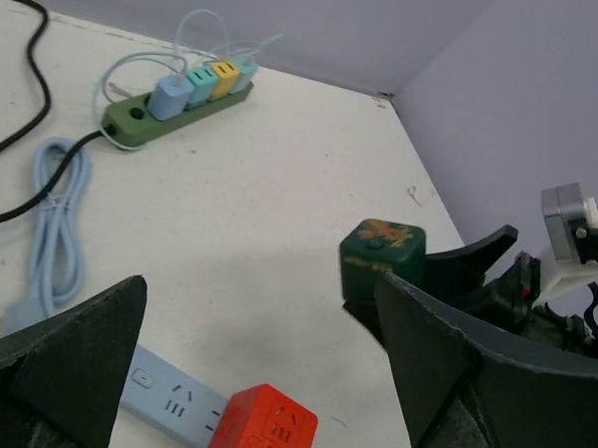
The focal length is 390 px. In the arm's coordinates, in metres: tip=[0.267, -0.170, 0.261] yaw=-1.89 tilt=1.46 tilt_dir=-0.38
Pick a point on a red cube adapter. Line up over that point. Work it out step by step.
Red cube adapter: pixel (262, 421)
Where the gripper would land: (119, 393)
Offset right in the picture ~ 0.093 m
Offset up in the picture ~ -0.024 m
Picture right, in the arm's axes = (cos(yaw), sin(yaw)) = (cos(-1.89), sin(-1.89)) = (-0.314, -0.949)
Picture up, in the arm's axes = (-sin(yaw), cos(yaw)) = (0.949, -0.314)
Move = offset right * picture right + offset up * picture up = 0.093 * (-0.314, -0.949) + (-0.024) * (0.949, -0.314) = (-0.052, -0.081) m
New position = tip + move = (0.267, -0.170) + (-0.052, -0.081) = (0.215, -0.251) m
Distance to move = sqrt((-0.052)**2 + (-0.081)**2) = 0.096 m
Already lined up (within 0.02 m)? 0.096 >= 0.02, so no
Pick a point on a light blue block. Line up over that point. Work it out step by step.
Light blue block: pixel (169, 98)
Where the gripper would land: (119, 393)
Offset right in the picture ~ -0.025 m (as if seen from straight overhead; perspective puts the point's pixel right of the landing spot)
Offset up in the picture ~ 0.294 m
Picture right, in the arm's axes = (cos(yaw), sin(yaw)) = (cos(-1.89), sin(-1.89)) = (-0.314, -0.949)
Picture up, in the arm's axes = (-sin(yaw), cos(yaw)) = (0.949, -0.314)
Move = offset right * picture right + offset up * picture up = -0.025 * (-0.314, -0.949) + 0.294 * (0.949, -0.314) = (0.287, -0.069) m
New position = tip + move = (0.267, -0.170) + (0.287, -0.069) = (0.554, -0.239) m
Distance to move = sqrt(0.287**2 + (-0.069)**2) = 0.295 m
Already lined up (within 0.02 m)? 0.295 >= 0.02, so no
